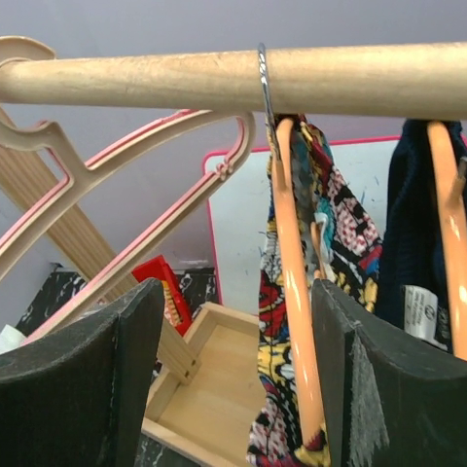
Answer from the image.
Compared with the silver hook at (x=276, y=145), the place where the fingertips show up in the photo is lower.
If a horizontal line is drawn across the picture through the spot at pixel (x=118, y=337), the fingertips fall above it.
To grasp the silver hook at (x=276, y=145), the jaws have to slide right.
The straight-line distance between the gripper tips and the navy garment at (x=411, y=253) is 20.2cm.
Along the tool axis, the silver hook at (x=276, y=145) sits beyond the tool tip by 12.4cm.
